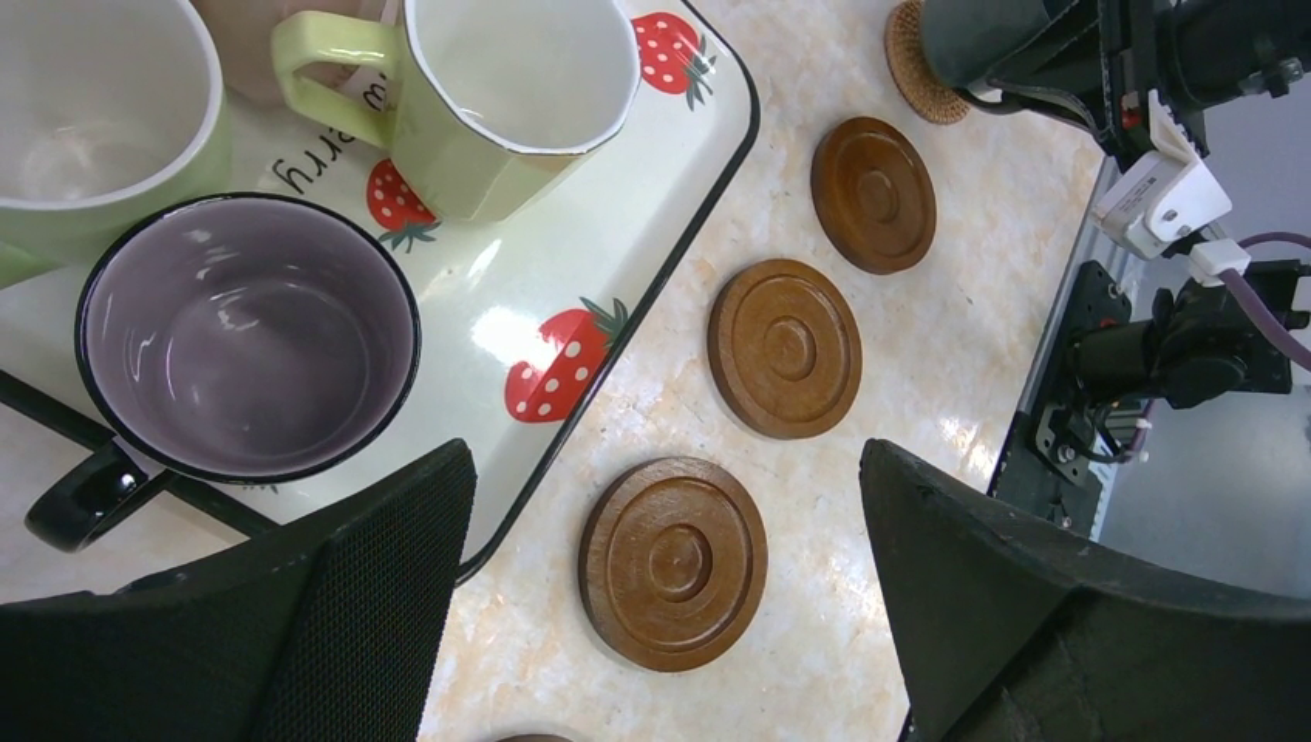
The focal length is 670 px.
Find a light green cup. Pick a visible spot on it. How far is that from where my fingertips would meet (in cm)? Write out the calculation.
Where the fingertips would meet: at (666, 457), depth ≈ 14.9 cm
Light green cup: at (512, 73), depth ≈ 28.7 cm
Ahead = object depth − fingertip depth = 28.7 − 14.9 = 13.8 cm
Right of the fingertips ≈ -6.7 cm
Down from the fingertips ≈ -14.8 cm
Distance = √(ahead² + right² + down²) = √(13.8² + (-6.7)² + (-14.8)²) = 21.3 cm
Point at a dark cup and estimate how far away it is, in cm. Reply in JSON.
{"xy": [248, 309], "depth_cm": 26.7}
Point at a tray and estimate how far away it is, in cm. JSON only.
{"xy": [521, 279], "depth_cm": 33.3}
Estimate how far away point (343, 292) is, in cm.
26.2
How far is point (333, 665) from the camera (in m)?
0.086
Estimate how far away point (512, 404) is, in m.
0.323
